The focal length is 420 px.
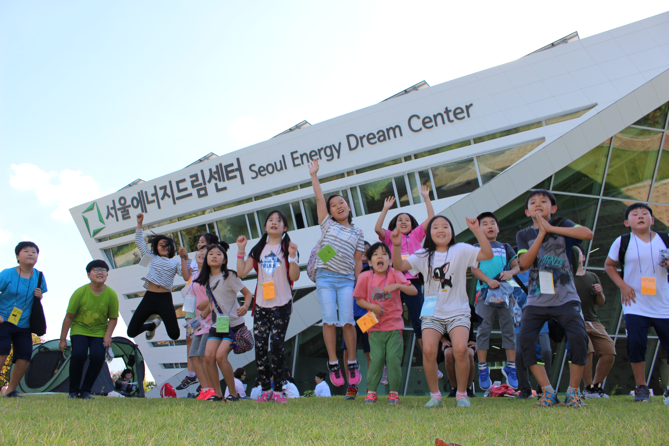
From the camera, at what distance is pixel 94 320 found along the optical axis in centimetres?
512

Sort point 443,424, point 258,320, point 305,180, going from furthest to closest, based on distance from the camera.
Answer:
point 305,180 → point 258,320 → point 443,424

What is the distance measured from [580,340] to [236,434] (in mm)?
2901

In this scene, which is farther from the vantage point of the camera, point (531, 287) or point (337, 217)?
point (337, 217)

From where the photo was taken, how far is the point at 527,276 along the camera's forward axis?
17.5ft

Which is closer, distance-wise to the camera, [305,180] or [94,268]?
[94,268]

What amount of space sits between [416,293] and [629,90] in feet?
47.0

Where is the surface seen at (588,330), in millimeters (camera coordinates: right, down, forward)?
(3034, 1284, 5066)

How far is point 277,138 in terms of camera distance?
63.6 feet

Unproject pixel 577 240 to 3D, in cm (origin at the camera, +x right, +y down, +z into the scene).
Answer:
(218, 16, 379)

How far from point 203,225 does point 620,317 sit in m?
18.0

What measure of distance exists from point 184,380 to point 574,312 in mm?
5431

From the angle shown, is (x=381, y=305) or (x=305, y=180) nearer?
(x=381, y=305)

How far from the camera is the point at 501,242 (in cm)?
784

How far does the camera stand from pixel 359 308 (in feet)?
16.8

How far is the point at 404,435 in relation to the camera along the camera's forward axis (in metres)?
2.06

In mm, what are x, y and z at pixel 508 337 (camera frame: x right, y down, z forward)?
(1995, 1317, 4859)

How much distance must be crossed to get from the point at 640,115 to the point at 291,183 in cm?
1355

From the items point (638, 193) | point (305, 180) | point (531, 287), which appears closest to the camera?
point (531, 287)

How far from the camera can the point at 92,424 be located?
234 centimetres

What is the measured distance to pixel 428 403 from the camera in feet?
12.1

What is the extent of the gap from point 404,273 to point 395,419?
252cm

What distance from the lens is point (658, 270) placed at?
4105 millimetres
